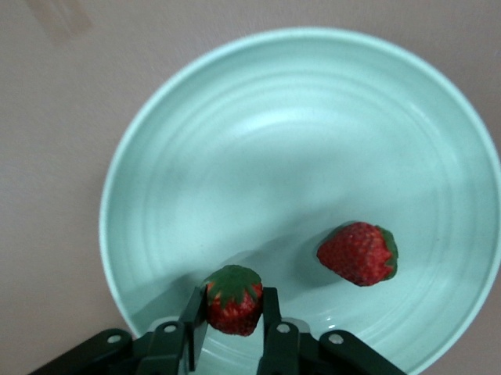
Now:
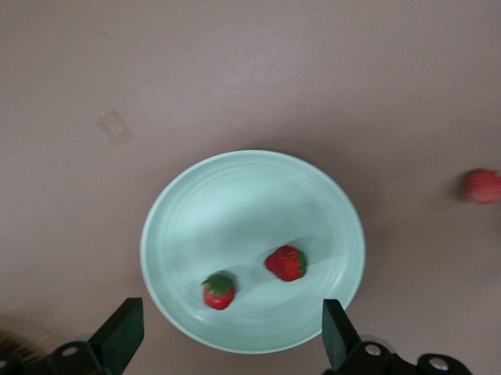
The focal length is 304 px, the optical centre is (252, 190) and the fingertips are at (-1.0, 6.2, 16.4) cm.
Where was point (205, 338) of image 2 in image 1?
out of view
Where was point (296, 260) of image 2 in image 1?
[382, 247]
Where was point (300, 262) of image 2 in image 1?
[389, 250]
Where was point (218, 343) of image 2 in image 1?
out of view
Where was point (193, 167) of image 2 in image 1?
[198, 64]
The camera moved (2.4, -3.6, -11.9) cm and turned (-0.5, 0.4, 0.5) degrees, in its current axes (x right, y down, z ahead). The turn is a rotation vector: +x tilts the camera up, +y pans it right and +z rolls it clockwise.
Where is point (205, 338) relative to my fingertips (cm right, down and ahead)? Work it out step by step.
In image 1: out of view, so can't triangulate
Estimated depth ≈ 29.1 cm
Right of the camera ≈ -4.6 cm
Down from the camera ≈ 14.3 cm
From the fingertips = (right, down, depth) − fingertips = (-4.6, 14.3, 29.1) − (-1.0, 6.2, 16.4) = (-3.6, 8.1, 12.7) cm
Is that point where the fingertips would close? no
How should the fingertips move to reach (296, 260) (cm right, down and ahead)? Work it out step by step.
In image 1: (382, 247)
Lens distortion: small
With the camera's turn undone = (382, 247) rotated by (0.5, -0.4, -0.5) degrees = (380, 243)
Disparity in x = 380 − 296 = 84 px
Pixels from centre = 380 − 252 = 128 px
Depth = (focal length × move right − pixels from centre × move ahead) / disparity = (304 × 2.4 − 128 × (-11.9)) / 84 = (729.6 − (-1523.2)) / 84 = 2252.8 / 84 = 26.8 cm
Right of the camera = (x − centre x) × depth / focal length = (296 − 252) × 26.8 / 304 = 3.9 cm
Down from the camera = (y − centre y) × depth / focal length = (260 − 190) × 26.8 / 304 = 6.2 cm
From the fingertips = (right, down, depth) − fingertips = (3.9, 6.2, 26.8) − (-1.0, 6.2, 16.4) = (4.9, 0.0, 10.4) cm
Is that point where the fingertips would close? no
